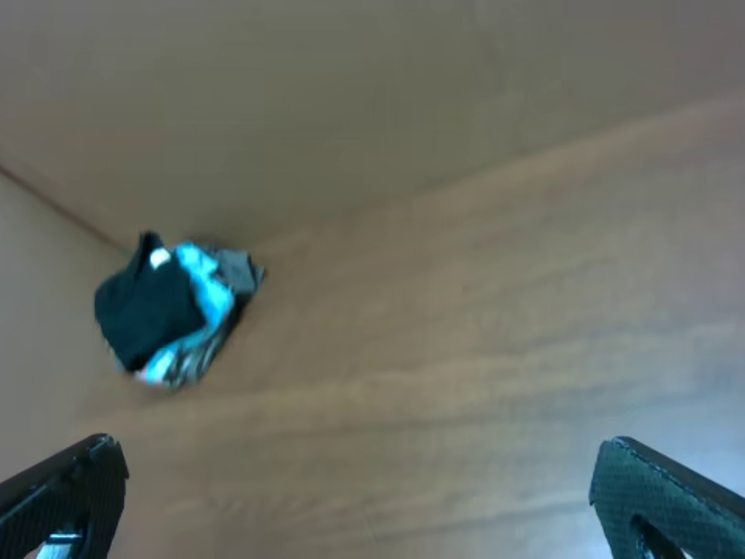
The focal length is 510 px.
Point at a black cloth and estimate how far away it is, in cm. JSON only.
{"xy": [148, 312], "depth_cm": 84.6}
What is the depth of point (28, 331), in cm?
100.4
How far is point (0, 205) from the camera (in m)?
1.005
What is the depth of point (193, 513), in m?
0.699
